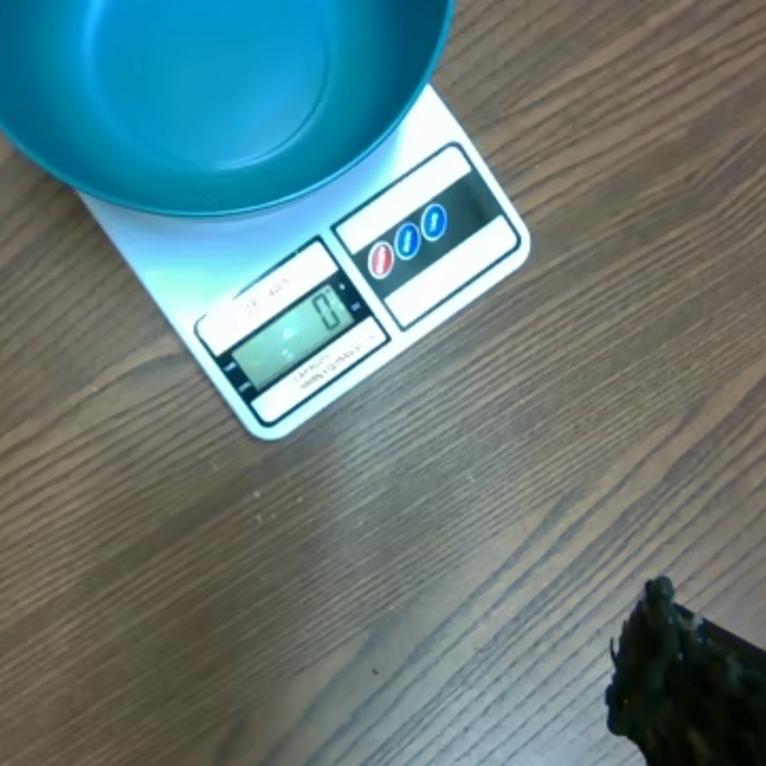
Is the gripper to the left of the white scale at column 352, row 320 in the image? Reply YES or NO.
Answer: YES
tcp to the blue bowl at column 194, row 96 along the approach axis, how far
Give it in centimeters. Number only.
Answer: 24.4
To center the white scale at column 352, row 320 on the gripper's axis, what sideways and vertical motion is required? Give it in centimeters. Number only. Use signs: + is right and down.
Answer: [2.2, 3.6]
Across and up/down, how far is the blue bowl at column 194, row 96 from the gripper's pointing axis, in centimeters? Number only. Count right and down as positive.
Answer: [-4.6, -5.3]
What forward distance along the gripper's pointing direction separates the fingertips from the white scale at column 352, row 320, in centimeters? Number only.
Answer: 21.3
